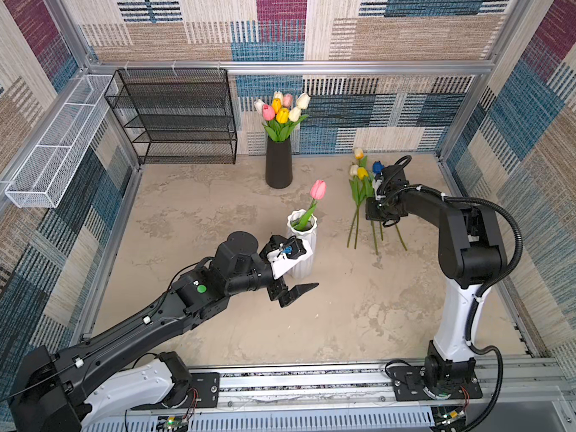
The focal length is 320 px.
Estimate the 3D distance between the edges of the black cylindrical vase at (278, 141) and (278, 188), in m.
0.197
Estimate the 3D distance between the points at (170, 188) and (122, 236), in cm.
22.6
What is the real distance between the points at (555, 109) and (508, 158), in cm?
19.7
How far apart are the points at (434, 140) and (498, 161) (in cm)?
29.5
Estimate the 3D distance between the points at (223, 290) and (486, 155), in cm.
94.8
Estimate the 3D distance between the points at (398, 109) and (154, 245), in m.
0.948
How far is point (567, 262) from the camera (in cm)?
74.7
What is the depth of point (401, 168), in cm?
86.9
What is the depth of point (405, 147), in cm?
128.7
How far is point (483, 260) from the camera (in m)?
0.560
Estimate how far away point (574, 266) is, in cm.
73.0
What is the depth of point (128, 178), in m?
1.226
